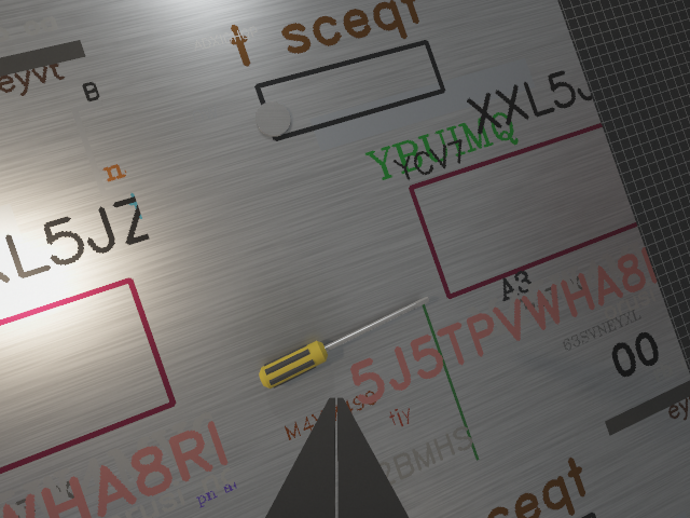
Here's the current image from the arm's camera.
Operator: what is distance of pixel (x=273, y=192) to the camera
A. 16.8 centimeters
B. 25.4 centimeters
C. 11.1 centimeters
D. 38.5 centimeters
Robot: B. 25.4 centimeters
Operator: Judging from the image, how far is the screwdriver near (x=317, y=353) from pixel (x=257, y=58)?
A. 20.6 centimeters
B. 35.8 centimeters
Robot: A. 20.6 centimeters
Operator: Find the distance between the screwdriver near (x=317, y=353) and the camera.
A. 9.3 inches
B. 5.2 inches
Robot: A. 9.3 inches
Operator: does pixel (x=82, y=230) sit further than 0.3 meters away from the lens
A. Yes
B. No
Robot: B. No
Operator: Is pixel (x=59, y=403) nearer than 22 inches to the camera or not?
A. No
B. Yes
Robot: B. Yes
